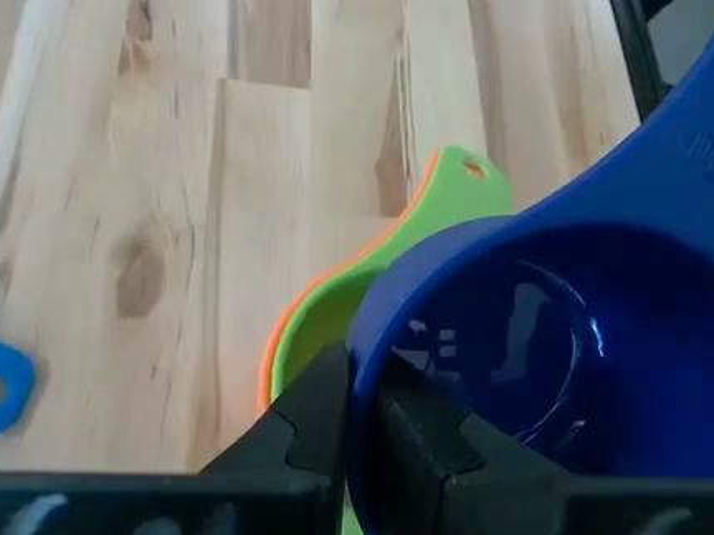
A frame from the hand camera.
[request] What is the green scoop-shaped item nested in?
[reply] A similar orange item
[request] Compared with the spot at pixel (138, 177), is the spot at pixel (678, 185) farther from the camera? (yes/no)
[reply] no
[request] Does the spot at pixel (331, 113) fall at a range of less than 440 millimetres from the camera? (yes/no)
[reply] yes
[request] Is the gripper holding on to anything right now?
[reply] Yes, it has the rim of the blue scoop-shaped container between its black fingers.
[request] Which is nearer to us in this shot, the spot at pixel (427, 448) or the spot at pixel (382, 344)?
[reply] The spot at pixel (427, 448) is nearer.
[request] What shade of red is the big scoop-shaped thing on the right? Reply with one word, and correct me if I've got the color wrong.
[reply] Blue
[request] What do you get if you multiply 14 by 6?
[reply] It's 84
[request] what is distance of the dark blue cup at pixel (589, 354) to the camera
Give it in millimetres.
[reply] About 128 millimetres.
